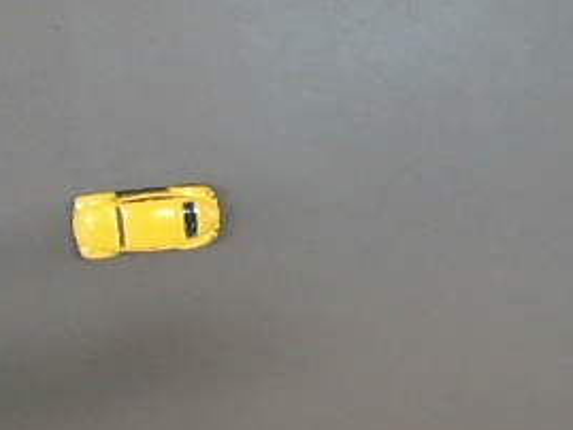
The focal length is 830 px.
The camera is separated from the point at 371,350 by 0.630 m.
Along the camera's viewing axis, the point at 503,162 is 0.618 m out.
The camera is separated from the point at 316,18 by 0.599 m.
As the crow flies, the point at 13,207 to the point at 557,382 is 0.434 m.
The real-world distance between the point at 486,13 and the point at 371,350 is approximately 0.266 m.
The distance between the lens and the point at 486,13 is 0.604 m.
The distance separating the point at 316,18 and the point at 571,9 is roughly 0.190 m.
